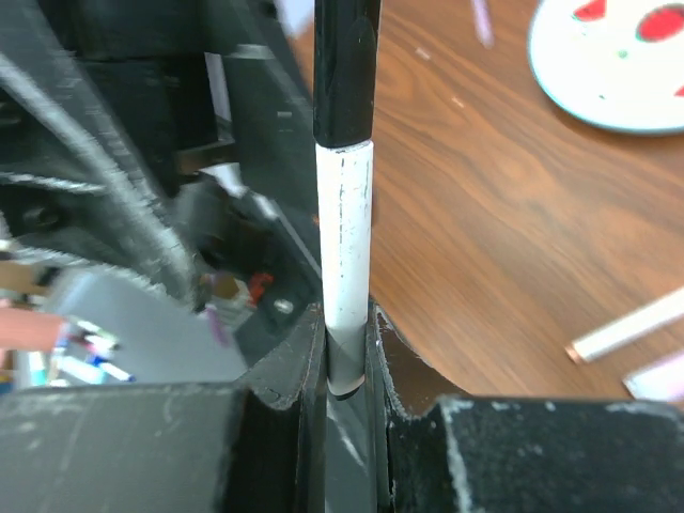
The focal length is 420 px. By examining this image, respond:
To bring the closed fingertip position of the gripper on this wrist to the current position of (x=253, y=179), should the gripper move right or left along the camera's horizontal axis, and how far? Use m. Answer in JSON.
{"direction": "left", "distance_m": 0.037}

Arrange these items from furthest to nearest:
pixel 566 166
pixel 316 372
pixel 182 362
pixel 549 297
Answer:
1. pixel 182 362
2. pixel 566 166
3. pixel 549 297
4. pixel 316 372

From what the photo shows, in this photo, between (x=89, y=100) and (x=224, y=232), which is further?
(x=224, y=232)

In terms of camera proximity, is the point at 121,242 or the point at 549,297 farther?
the point at 549,297

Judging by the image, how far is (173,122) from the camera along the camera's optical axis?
0.512 feet

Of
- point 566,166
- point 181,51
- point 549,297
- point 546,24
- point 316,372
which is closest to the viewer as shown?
point 316,372

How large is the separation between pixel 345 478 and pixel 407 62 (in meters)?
0.439

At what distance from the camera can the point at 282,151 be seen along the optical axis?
0.144 metres

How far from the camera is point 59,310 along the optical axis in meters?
0.742

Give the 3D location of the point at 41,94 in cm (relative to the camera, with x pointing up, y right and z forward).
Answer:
(3.9, -7.1, 9.5)

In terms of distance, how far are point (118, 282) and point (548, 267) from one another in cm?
62.6

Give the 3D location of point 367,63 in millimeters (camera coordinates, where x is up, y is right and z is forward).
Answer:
(37, 3, 77)

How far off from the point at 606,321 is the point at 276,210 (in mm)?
371

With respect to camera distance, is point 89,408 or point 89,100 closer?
point 89,408

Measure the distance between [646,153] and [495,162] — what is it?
0.115 meters

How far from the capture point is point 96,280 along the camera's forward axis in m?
0.704

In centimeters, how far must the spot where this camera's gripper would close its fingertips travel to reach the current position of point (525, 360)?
22.9

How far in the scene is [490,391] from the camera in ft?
1.088

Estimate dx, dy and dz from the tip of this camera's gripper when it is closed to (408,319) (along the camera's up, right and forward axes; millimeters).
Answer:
(-33, 55, 238)

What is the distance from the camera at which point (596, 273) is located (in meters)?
0.315

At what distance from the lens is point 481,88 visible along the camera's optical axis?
0.416m

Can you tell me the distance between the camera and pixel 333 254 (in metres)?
0.104

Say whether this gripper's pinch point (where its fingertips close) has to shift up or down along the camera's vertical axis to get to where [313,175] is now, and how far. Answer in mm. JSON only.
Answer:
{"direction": "up", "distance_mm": 46}

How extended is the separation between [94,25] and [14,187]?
0.181 feet

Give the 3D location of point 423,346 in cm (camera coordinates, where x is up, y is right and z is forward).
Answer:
(-7.4, 6.5, 37.2)

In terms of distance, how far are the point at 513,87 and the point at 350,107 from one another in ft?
1.240

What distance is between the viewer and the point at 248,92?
147 mm
